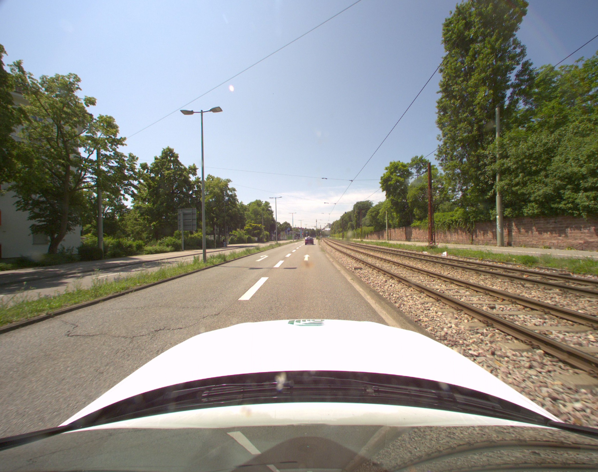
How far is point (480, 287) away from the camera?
5.53m

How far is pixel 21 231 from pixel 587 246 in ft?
130

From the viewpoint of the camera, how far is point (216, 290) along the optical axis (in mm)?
6140

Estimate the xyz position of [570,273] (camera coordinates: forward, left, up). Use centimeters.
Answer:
(737, -880, -126)

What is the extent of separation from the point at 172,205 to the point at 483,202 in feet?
136

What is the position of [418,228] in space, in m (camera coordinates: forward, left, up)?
(31.34, -16.10, 0.92)

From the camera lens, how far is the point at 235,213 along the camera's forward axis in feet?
144

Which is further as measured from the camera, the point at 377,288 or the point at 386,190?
the point at 386,190

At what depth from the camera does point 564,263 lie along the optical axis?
27.0 ft

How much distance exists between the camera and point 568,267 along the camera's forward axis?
7648 millimetres

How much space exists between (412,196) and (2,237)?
132 ft

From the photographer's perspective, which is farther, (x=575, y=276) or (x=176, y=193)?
(x=176, y=193)

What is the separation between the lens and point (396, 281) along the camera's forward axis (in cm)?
654

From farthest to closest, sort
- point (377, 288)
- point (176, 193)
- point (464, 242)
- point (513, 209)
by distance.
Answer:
point (176, 193), point (464, 242), point (513, 209), point (377, 288)

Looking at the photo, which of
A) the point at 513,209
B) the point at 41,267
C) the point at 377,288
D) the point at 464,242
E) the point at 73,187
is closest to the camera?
the point at 377,288

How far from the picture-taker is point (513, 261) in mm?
9769

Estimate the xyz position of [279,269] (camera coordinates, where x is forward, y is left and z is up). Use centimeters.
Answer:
(1018, 107, -157)

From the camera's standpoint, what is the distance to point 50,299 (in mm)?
4812

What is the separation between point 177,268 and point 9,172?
11.8 meters

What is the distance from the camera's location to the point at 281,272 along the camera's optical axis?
9382 millimetres

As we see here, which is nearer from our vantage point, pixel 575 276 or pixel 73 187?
pixel 575 276

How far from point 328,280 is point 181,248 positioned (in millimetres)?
31121

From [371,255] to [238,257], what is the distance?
9.84m
